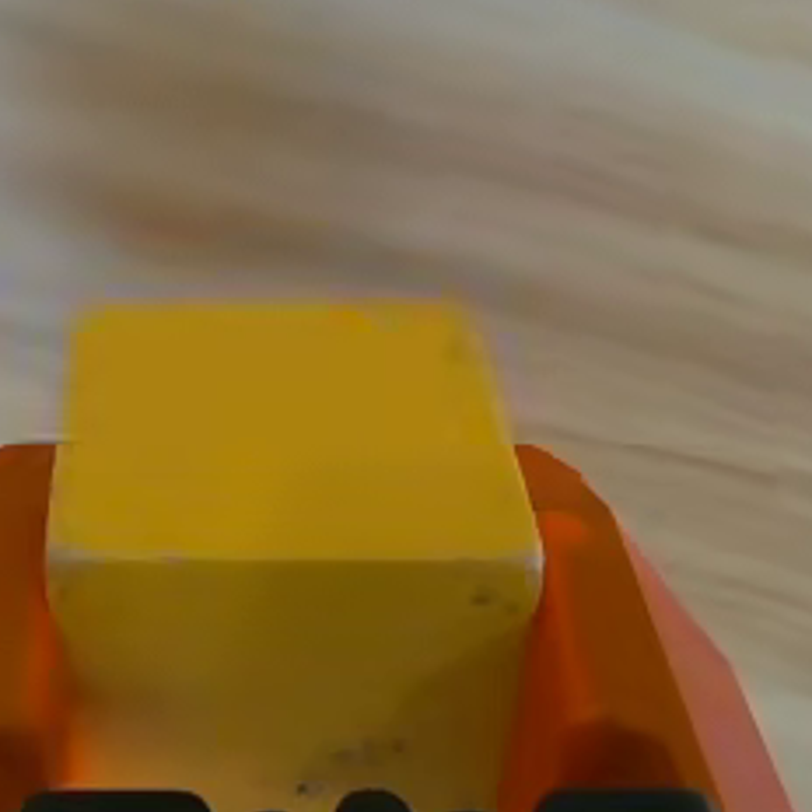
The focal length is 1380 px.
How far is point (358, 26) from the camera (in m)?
0.186
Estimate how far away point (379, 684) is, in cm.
12.6
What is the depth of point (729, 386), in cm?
21.8
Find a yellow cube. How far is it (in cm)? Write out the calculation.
Pixel: (288, 533)
Endpoints: (50, 567), (544, 567)
Size in the image = 544 − 50 = 494 px
Physical size ≈ 4.3 cm
Distance = focal length × physical size ÷ size in the image = 1380 × 4.3 ÷ 494 = 12.0 cm
